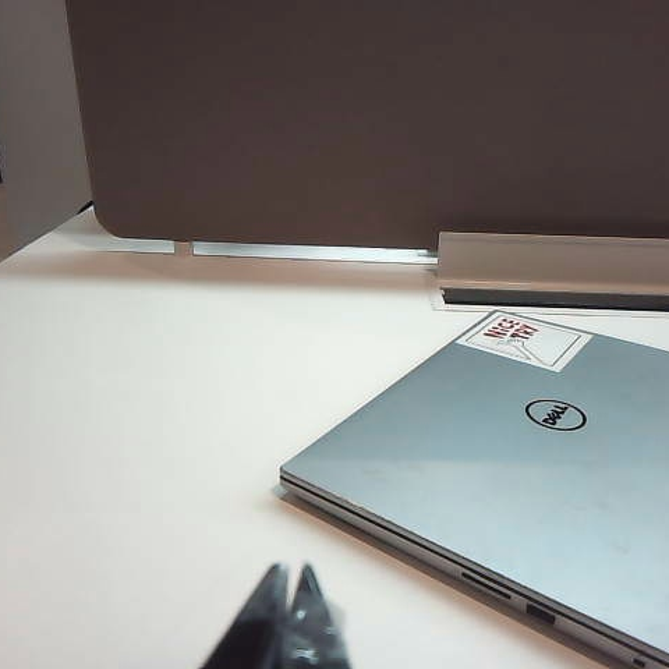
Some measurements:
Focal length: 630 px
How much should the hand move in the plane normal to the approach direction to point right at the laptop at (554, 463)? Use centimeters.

right by 13.1 centimeters, down by 17.9 centimeters

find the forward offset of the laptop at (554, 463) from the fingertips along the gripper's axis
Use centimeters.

24.1 centimeters

